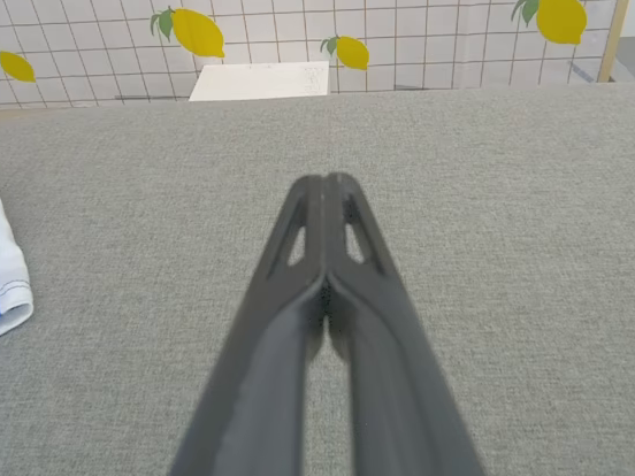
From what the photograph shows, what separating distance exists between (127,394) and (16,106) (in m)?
0.93

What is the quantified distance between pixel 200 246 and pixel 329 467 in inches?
5.32

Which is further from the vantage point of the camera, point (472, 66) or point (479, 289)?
point (472, 66)

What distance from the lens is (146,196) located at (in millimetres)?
343

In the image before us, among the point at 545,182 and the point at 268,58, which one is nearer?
the point at 545,182

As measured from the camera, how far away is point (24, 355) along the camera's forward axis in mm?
265

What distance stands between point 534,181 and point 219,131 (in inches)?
8.40

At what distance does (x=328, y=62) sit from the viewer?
91.2cm

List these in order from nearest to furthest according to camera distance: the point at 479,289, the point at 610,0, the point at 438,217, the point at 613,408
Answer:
the point at 613,408 < the point at 479,289 < the point at 438,217 < the point at 610,0

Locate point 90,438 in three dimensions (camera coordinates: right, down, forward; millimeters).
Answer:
(-92, 80, 236)

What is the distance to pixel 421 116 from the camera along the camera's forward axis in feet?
1.30

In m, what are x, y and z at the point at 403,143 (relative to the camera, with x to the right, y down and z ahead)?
(0.056, -0.064, 0.370)

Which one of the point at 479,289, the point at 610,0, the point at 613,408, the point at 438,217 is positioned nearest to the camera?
the point at 613,408

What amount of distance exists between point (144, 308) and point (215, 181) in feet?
0.34

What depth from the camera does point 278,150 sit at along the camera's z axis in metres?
0.37

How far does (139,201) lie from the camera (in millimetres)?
340

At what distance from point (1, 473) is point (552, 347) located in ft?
0.76

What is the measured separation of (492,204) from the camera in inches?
12.47

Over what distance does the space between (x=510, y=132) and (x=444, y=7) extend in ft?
1.81

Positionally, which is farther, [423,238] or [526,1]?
[526,1]

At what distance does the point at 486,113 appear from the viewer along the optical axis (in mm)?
393

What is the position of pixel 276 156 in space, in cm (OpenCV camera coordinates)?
(-2.8, -5.4, 36.6)

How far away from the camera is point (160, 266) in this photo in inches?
11.77
